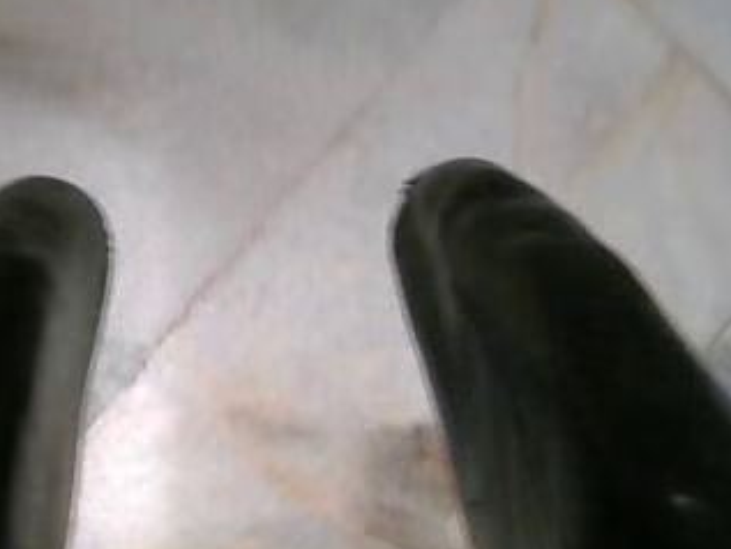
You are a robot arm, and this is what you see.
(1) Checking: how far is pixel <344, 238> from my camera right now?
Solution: About 65.8 centimetres.
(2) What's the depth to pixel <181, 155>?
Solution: About 61.7 centimetres.
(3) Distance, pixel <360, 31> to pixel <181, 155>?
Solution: About 15.2 centimetres.
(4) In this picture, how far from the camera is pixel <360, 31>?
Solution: About 64.9 centimetres.
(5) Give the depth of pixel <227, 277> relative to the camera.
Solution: About 63.4 centimetres.
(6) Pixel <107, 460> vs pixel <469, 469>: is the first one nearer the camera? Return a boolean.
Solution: False
